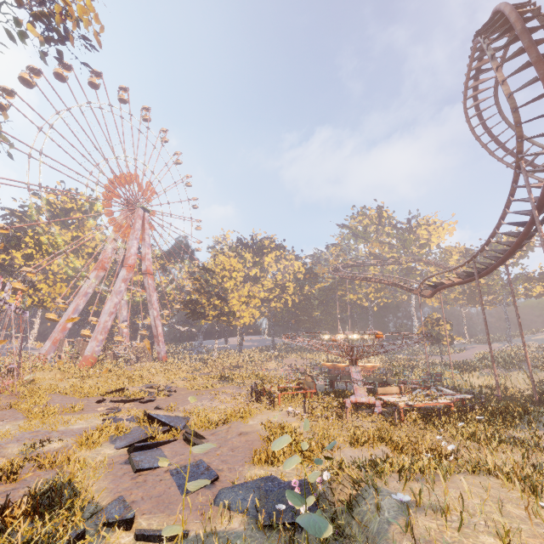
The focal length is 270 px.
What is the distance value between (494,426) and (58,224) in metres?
84.5

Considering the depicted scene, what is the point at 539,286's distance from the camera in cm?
4434

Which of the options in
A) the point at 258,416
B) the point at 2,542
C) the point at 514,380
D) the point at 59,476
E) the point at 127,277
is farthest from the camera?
the point at 127,277

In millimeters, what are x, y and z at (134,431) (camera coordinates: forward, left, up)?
(10891, 5496, -6381)

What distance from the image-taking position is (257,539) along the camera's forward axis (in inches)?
199

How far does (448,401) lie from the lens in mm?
13453

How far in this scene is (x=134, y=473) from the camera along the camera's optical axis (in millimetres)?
7559

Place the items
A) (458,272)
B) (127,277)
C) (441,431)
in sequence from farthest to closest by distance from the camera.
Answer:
(458,272)
(127,277)
(441,431)

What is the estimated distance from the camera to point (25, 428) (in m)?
11.3

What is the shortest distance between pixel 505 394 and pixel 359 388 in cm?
1399

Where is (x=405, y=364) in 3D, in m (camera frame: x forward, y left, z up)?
(40.59, -19.98, -13.76)

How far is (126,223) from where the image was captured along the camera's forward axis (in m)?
46.5

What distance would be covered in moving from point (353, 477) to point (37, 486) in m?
7.18

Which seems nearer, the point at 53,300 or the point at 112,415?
the point at 112,415

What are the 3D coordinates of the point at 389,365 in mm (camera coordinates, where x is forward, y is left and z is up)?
(40906, -17705, -13998)

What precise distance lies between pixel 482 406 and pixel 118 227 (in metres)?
52.0

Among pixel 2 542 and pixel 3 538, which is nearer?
pixel 2 542

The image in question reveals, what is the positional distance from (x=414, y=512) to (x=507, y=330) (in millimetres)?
60934

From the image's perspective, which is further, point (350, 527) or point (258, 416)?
point (258, 416)

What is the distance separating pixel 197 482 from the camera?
420 centimetres

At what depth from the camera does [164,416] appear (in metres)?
12.0

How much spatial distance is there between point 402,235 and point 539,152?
191 ft

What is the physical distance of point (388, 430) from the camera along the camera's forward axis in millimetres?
10109
